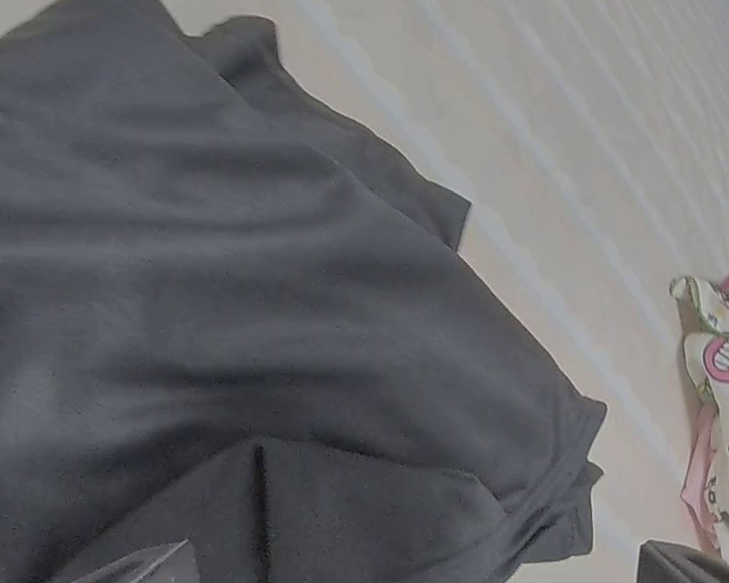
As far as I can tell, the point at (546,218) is 27.9 centimeters from the camera.
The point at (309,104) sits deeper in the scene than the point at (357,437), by 2.8 centimeters.
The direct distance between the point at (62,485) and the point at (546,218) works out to 27.2 centimeters.
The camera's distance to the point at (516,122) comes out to 28.4 centimeters.
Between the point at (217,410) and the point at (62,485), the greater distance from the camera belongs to the point at (217,410).
